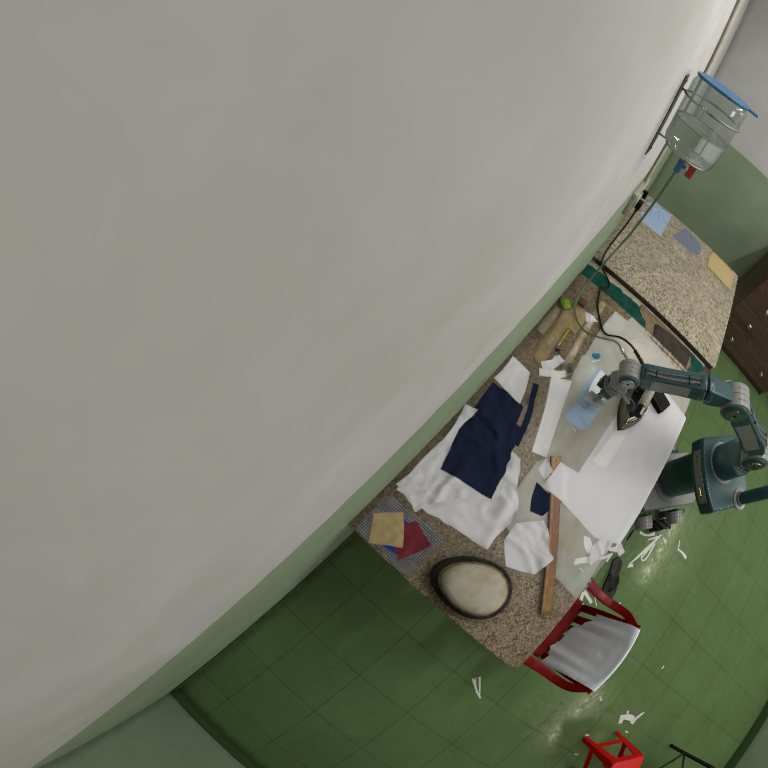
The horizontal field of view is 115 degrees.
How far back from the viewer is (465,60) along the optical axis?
10.0 centimetres

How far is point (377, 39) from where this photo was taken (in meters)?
0.073

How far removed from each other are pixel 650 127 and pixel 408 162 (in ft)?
2.435

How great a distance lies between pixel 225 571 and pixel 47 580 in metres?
0.269

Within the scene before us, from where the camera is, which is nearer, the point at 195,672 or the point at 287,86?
the point at 287,86

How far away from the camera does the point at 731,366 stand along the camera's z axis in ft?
6.988

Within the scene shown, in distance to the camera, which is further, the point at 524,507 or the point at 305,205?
the point at 524,507

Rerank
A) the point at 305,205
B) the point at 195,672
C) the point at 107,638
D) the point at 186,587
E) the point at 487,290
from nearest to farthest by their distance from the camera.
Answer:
the point at 305,205, the point at 107,638, the point at 186,587, the point at 487,290, the point at 195,672

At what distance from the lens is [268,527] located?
1.184 ft

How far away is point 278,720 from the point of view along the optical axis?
1.350m

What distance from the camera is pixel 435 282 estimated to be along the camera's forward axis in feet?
0.789

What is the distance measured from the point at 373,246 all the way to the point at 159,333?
94 mm

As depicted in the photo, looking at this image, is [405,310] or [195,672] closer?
[405,310]

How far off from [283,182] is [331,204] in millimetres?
25

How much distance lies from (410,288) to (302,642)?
75.02 inches

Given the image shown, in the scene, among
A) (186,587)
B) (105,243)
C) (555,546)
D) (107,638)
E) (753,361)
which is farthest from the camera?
(753,361)

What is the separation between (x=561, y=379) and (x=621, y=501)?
47.0cm

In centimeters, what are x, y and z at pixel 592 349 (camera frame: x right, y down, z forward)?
(76.8, -12.7, 125.8)

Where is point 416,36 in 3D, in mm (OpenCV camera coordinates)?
(10, -103, 79)

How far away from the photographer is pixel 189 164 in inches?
2.67

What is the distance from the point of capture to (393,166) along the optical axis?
123 millimetres

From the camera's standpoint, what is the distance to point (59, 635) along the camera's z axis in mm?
144

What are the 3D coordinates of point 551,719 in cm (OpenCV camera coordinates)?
(89.4, 179.1, 133.3)
